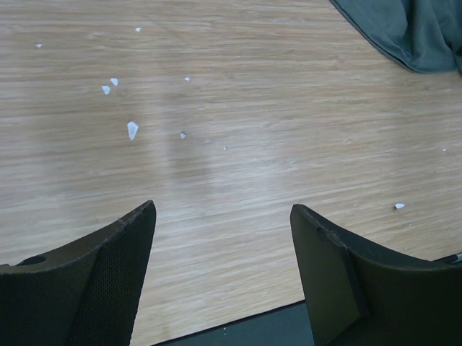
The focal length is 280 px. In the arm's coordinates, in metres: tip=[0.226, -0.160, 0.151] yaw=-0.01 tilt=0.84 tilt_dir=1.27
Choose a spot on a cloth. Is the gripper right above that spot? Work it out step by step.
Cloth: at (417, 32)
Where the gripper would land: (183, 181)
Offset right in the image: about 0.273 m
Offset up in the image: about 0.170 m
Image right, in the arm's axes = (cos(yaw), sin(yaw)) = (cos(-0.01), sin(-0.01)) = (1.000, -0.010)
Image up, in the arm's axes = (-sin(yaw), cos(yaw)) = (0.010, 1.000)
Move = offset right * image right + offset up * image up = 0.273 * (1.000, -0.010) + 0.170 * (0.010, 1.000) = (0.275, 0.167) m
Target = tip + move = (0.226, -0.160) + (0.275, 0.167) = (0.501, 0.007) m
Length of the move = sqrt(0.275^2 + 0.167^2) = 0.322 m
Lined up (within 0.02 m)? 0.322 >= 0.02, so no
